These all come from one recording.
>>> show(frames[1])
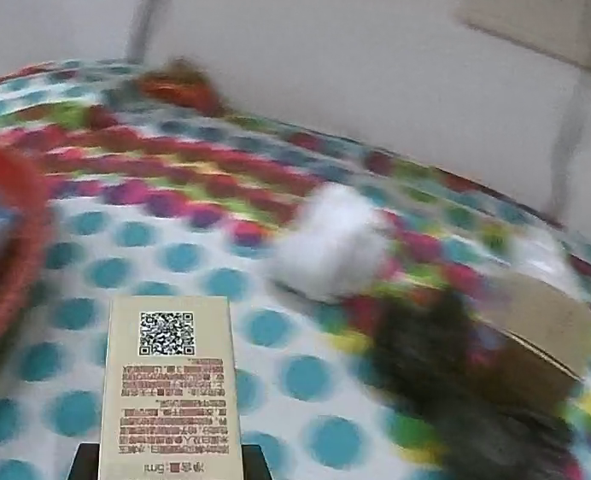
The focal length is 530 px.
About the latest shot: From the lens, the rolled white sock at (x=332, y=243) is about 24.0 centimeters away.
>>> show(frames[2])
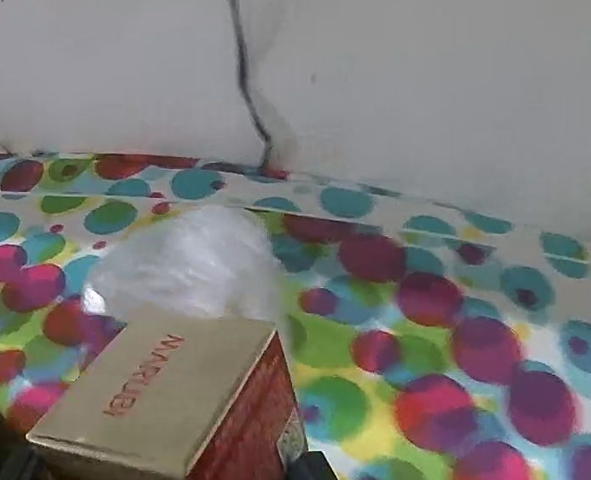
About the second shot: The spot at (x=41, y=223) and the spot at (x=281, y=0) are 14.9 centimeters apart.
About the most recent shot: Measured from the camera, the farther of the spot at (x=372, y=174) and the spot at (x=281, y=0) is the spot at (x=372, y=174).
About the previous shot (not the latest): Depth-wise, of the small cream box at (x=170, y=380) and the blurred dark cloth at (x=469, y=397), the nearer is the small cream box.
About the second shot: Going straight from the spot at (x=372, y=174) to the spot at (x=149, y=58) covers 11.5 centimeters.
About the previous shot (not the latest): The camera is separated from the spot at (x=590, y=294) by 29.7 centimeters.
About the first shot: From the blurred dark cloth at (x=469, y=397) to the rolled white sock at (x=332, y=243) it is 9.1 centimeters.
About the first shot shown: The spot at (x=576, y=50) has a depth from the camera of 28.3 centimeters.
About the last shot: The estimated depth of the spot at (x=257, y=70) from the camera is 22.4 centimeters.
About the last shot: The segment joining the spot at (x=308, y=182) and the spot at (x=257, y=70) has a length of 5.6 centimeters.
